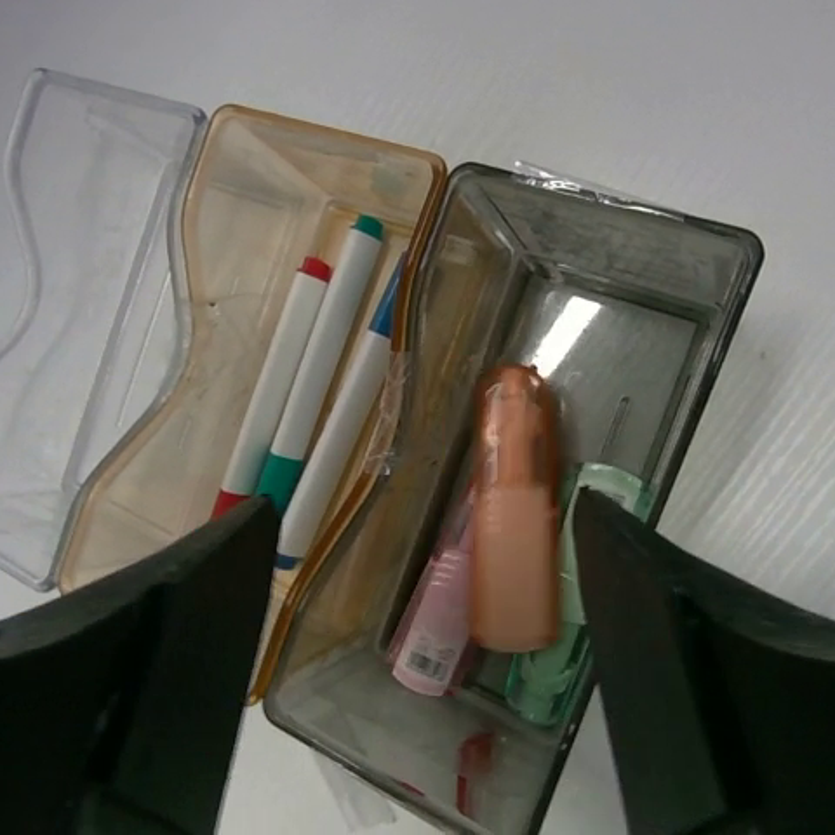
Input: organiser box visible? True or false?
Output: True
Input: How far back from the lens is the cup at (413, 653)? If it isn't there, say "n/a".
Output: n/a
